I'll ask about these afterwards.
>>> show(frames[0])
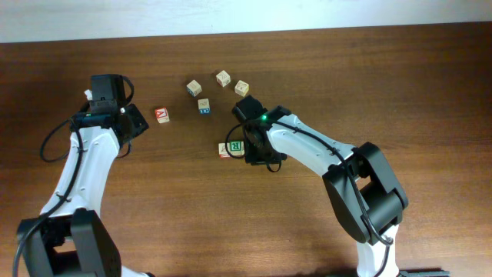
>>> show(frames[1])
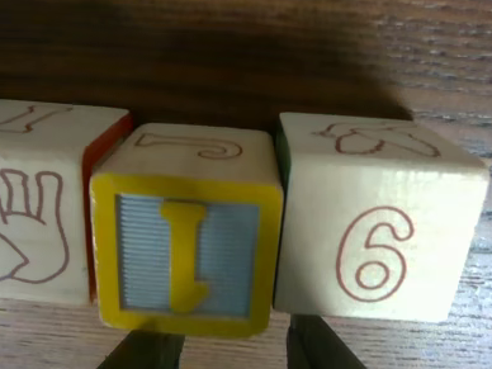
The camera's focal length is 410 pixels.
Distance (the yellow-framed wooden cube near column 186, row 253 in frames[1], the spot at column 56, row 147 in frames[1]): 0.026 metres.
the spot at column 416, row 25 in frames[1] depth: 0.083 metres.
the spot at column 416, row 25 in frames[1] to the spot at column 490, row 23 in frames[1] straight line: 0.014 metres.
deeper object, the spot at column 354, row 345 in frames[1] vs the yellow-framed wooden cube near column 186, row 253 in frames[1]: The spot at column 354, row 345 in frames[1].
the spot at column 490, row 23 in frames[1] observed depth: 0.083 metres.
